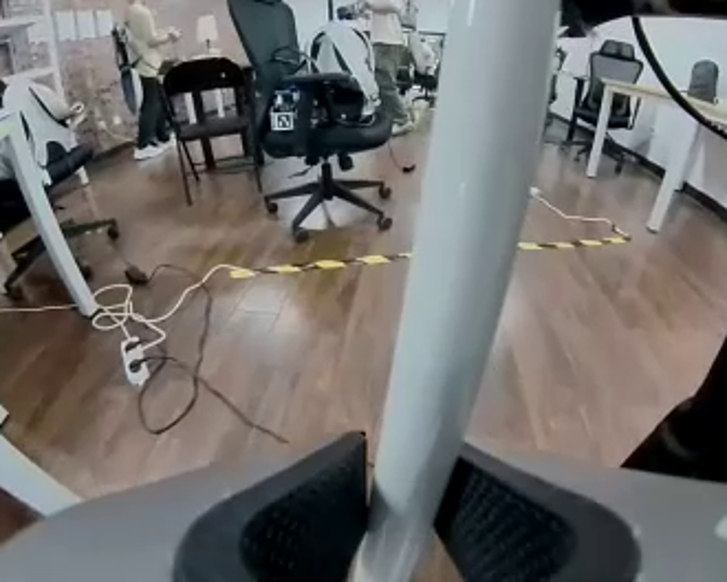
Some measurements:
Depth-wise, of the point at (x=406, y=228) and the point at (x=606, y=109), the nearer is the point at (x=406, y=228).
The range from the camera to the point at (x=366, y=263) is 134 centimetres.
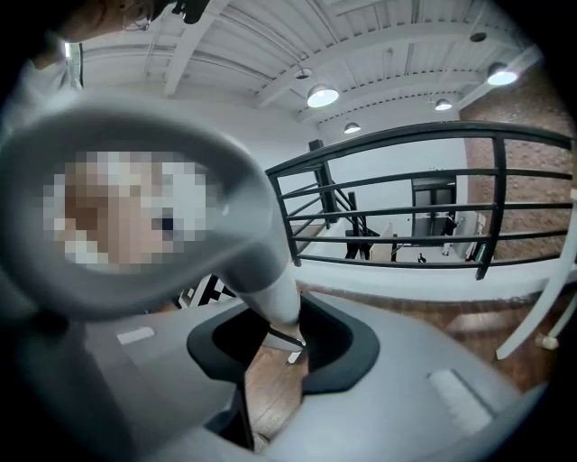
Depth-wise, of the point at (x=285, y=143) and the point at (x=361, y=167), the nearer is the point at (x=285, y=143).
The range from the camera to the point at (x=373, y=116) is 349 centimetres.
